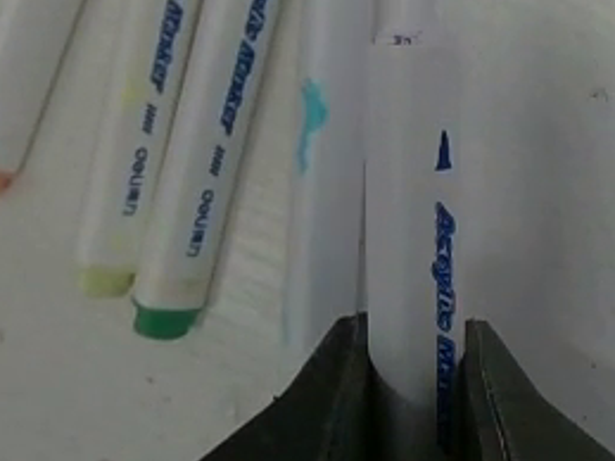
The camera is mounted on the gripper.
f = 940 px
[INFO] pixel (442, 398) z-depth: 0.12 m.
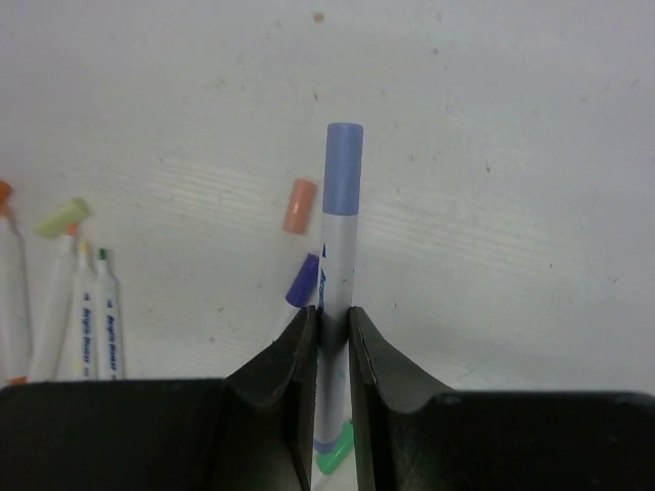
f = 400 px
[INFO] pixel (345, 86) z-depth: 0.24 m.
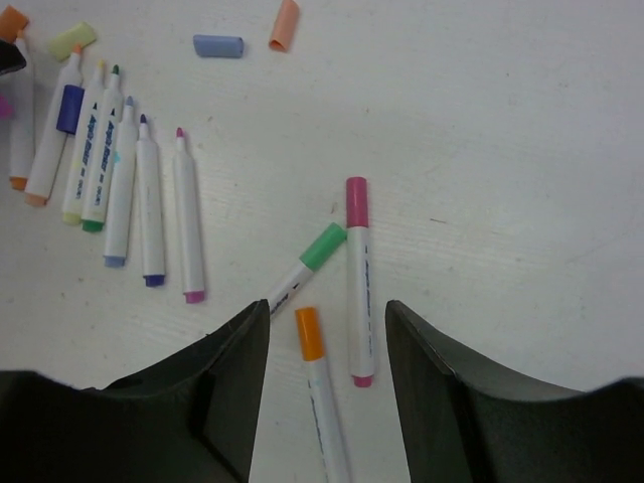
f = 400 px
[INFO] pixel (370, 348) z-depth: 0.23 m.
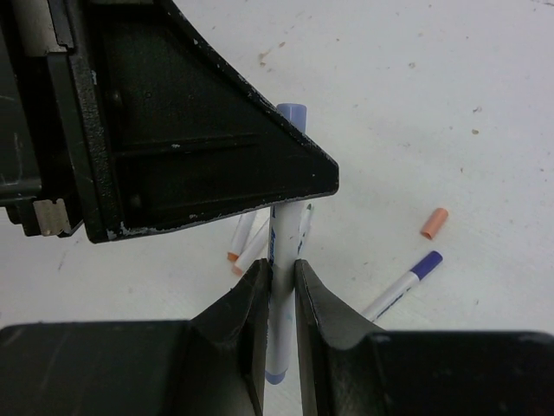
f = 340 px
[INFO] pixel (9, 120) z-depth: 0.08 m.
